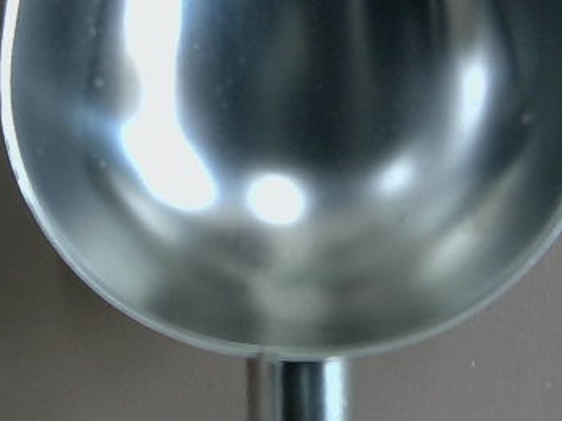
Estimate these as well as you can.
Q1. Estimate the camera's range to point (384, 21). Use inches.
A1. 5.4 in

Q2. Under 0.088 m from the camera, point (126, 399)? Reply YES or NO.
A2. NO

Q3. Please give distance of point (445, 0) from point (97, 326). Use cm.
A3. 10.9 cm

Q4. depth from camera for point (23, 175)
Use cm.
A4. 11.7 cm

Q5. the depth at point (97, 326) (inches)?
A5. 7.1 in

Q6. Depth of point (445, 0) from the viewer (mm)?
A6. 138 mm

